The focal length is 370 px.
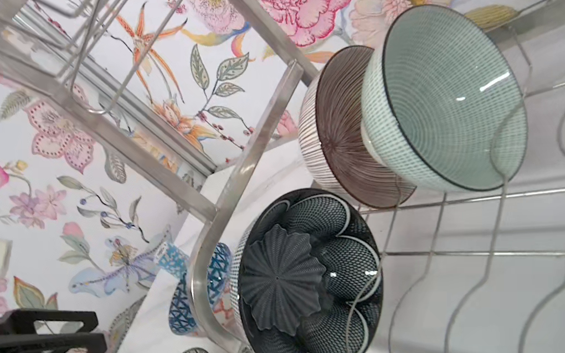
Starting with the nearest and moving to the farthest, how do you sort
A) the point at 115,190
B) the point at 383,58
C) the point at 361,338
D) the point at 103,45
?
the point at 383,58, the point at 361,338, the point at 103,45, the point at 115,190

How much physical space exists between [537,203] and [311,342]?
0.178m

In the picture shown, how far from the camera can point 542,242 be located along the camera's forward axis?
26.8cm

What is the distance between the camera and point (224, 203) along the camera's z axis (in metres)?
0.270

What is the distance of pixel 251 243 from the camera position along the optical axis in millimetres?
248

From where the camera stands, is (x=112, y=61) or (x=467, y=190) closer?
(x=467, y=190)

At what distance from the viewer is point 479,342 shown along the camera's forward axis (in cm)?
25.1

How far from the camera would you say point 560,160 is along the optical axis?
29.7 centimetres

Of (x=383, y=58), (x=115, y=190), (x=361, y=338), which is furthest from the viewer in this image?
(x=115, y=190)

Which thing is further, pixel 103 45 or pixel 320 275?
pixel 103 45

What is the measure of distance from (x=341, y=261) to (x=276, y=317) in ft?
0.201

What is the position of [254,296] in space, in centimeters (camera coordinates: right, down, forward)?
(-2.1, 7.9, 25.5)

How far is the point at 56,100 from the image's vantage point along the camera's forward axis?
0.687 feet

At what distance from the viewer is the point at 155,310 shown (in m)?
0.616

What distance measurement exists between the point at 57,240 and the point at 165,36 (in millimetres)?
412

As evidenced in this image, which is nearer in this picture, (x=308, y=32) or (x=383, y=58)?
(x=383, y=58)

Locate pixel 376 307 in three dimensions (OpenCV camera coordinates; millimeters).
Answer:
(62, 85, 261)

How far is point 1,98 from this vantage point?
635 millimetres

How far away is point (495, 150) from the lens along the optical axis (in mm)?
270

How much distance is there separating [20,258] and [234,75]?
49.8 cm

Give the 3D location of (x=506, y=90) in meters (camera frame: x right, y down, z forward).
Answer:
(0.142, -0.050, 0.280)

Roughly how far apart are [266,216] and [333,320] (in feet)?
0.316

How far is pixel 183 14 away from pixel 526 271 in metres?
0.533
